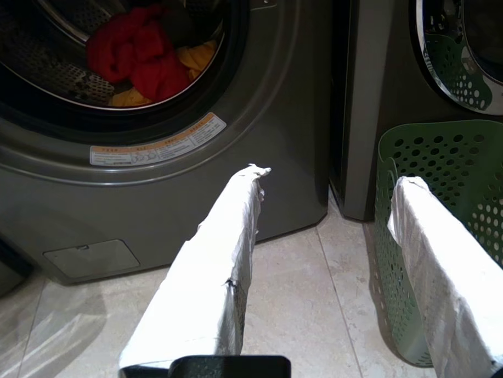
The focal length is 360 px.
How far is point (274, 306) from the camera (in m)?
0.78
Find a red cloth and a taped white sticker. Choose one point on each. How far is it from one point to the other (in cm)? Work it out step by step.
Red cloth: pixel (130, 47), depth: about 68.0 cm
Taped white sticker: pixel (134, 155), depth: about 61.9 cm
Offset in the image plane: about 21.9 cm
Depth offset = 68.0 - 61.9 = 6.1 cm
Distance = sqrt(offset in the image plane^2 + depth offset^2) = sqrt(21.9^2 + 6.1^2) = 22.7 cm
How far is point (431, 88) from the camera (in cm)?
61.7
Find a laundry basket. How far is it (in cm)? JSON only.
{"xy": [481, 165], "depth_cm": 71.5}
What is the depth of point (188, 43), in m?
0.73
